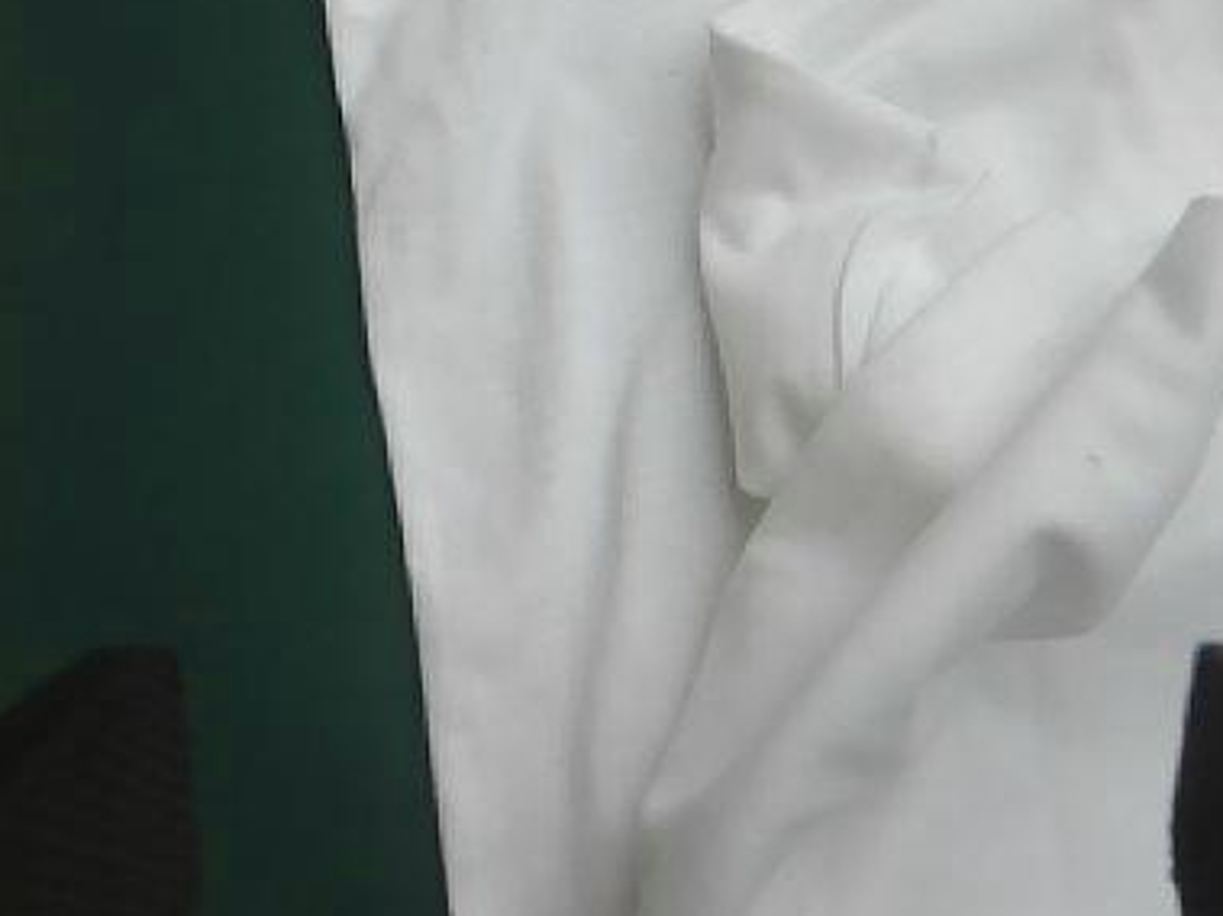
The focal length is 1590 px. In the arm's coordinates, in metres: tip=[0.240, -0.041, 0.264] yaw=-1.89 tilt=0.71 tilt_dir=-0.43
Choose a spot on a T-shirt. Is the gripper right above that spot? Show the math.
T-shirt: pixel (1018, 288)
Going straight down, the gripper lands at: (616, 841)
Error right in the picture: about 0.081 m
Error up in the picture: about 0.103 m
Picture right, in the arm's axes = (cos(yaw), sin(yaw)) = (cos(-1.89), sin(-1.89)) = (-0.314, -0.949)
Picture up, in the arm's axes = (-sin(yaw), cos(yaw)) = (0.949, -0.314)
Move = error right * picture right + error up * picture up = 0.081 * (-0.314, -0.949) + 0.103 * (0.949, -0.314) = (0.072, -0.109) m
Goal = tip + move = (0.240, -0.041) + (0.072, -0.109) = (0.312, -0.150) m
Distance to move = sqrt(0.072^2 + (-0.109)^2) = 0.131 m
Lined up (within 0.02 m)? 0.131 >= 0.02, so no
